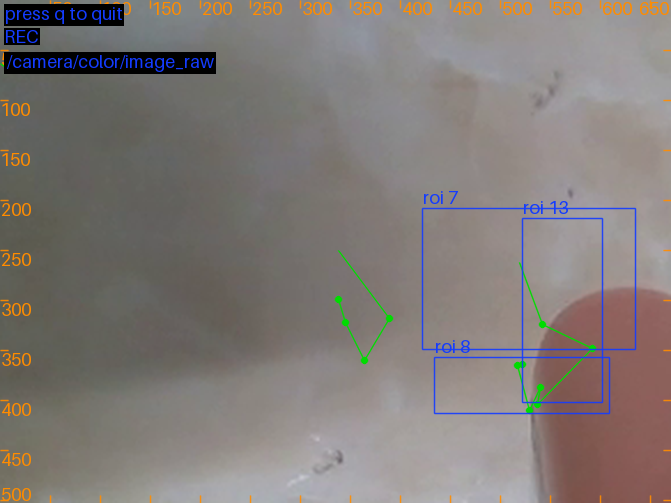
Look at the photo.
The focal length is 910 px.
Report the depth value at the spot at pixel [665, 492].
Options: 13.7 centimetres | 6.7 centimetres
6.7 centimetres

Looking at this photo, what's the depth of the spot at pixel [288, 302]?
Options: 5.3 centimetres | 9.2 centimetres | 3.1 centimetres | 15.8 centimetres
15.8 centimetres

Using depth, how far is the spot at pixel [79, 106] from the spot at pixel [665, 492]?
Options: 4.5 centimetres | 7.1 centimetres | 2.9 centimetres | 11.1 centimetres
11.1 centimetres

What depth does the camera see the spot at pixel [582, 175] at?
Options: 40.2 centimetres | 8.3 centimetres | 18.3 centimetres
18.3 centimetres

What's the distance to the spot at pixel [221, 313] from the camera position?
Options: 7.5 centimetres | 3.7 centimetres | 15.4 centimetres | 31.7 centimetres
15.4 centimetres

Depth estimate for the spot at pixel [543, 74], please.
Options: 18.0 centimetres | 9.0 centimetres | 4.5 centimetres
18.0 centimetres

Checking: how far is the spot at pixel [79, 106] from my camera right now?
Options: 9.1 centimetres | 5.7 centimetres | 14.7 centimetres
14.7 centimetres

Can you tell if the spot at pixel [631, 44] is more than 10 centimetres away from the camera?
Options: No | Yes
Yes

